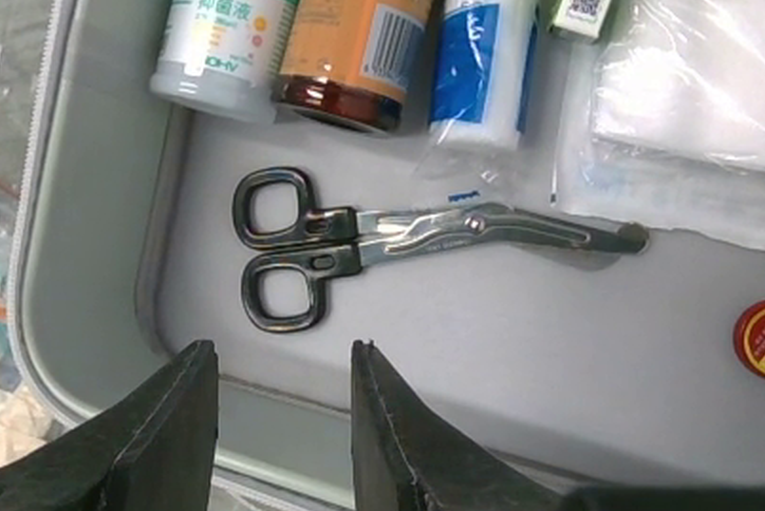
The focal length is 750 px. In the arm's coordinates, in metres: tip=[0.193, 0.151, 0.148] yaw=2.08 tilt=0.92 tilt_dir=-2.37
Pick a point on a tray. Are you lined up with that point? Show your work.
Tray: at (541, 365)
Where the gripper would land, going straight down: (411, 316)
Error right in the picture ≈ 0.045 m
Error up in the picture ≈ -0.016 m
Picture right, in the arm's axes = (cos(yaw), sin(yaw)) = (cos(2.08), sin(2.08)) = (-0.487, 0.873)
Picture up, in the arm's axes = (-sin(yaw), cos(yaw)) = (-0.873, -0.487)
Move = error right × picture right + error up × picture up = 0.045 × (-0.487, 0.873) + (-0.016) × (-0.873, -0.487) = (-0.008, 0.047) m
New position = tip + move = (0.193, 0.151) + (-0.008, 0.047) = (0.185, 0.198) m
Distance to move = √((-0.008)² + 0.047²) = 0.048 m
Lined up (within 0.02 m)? 0.048 ≥ 0.02, so no
